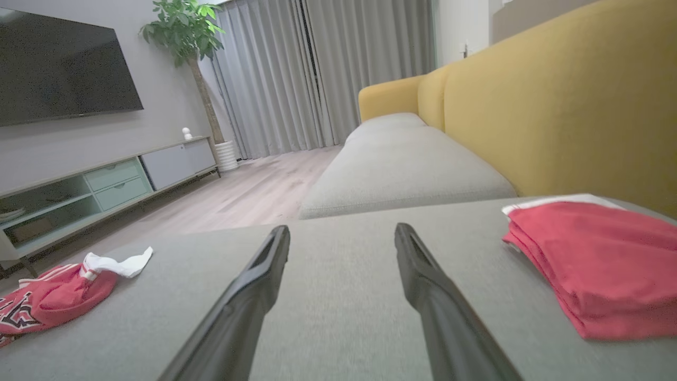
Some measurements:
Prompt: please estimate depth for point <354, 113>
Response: Roughly 3.64 metres from the viewpoint.

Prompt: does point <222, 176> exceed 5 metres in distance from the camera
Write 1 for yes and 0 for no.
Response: 0

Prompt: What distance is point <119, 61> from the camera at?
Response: Close to 2.28 metres.

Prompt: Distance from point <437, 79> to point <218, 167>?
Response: Roughly 2.70 metres in a straight line.

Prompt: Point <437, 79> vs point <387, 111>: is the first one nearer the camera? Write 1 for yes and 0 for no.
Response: 1

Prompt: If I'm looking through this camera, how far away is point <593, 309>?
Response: About 0.20 metres.

